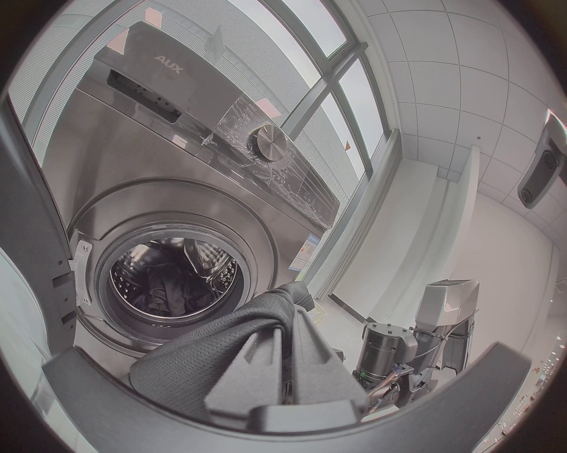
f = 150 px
Is the surface at (x=211, y=264) more remote from the camera than the surface at (x=418, y=182)? True or false? false
How far apart are the surface at (x=187, y=169) and the surface at (x=292, y=216) in real space, point to point? I need it in centimeters. No need to be exact. Tell me briefly. The 3D distance between the surface at (x=187, y=169) and the surface at (x=292, y=216) comes to 22cm.
Checking: how far is the surface at (x=348, y=316) from my camera right now? I need it in centimeters. No need to be exact. Tell me briefly. The surface at (x=348, y=316) is at a depth of 192cm.
